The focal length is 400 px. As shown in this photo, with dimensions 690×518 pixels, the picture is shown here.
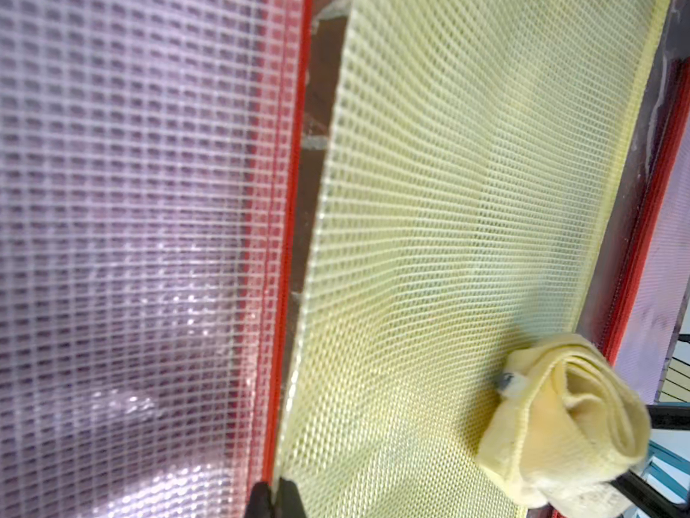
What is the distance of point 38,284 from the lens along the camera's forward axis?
0.207 ft

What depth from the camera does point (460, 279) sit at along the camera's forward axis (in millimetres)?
155

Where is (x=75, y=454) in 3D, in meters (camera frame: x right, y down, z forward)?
(-0.057, 0.039, 0.076)

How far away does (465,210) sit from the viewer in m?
0.14

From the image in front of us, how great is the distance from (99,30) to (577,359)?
0.688ft

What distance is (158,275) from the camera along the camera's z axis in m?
0.08

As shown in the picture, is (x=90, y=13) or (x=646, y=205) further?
(x=646, y=205)

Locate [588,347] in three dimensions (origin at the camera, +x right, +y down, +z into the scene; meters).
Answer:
(0.104, 0.037, 0.200)

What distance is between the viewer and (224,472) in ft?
0.35

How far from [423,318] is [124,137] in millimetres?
107

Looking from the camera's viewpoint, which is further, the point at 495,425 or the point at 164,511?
the point at 495,425

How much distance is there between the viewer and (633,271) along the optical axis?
0.33 meters

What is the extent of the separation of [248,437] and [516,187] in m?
0.13

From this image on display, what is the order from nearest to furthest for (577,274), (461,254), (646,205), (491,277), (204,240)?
(204,240) → (461,254) → (491,277) → (577,274) → (646,205)

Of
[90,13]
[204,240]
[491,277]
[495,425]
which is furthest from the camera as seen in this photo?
[495,425]

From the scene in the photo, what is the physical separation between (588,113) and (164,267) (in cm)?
20.0

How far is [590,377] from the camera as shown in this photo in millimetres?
198

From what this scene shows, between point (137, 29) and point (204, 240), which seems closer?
point (137, 29)

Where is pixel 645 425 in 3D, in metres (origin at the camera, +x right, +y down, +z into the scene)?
(0.128, 0.069, 0.202)

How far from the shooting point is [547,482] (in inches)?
7.78

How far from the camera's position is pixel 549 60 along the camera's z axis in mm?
162

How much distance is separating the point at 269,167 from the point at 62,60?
4.5 cm

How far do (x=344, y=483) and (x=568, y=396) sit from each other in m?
0.11
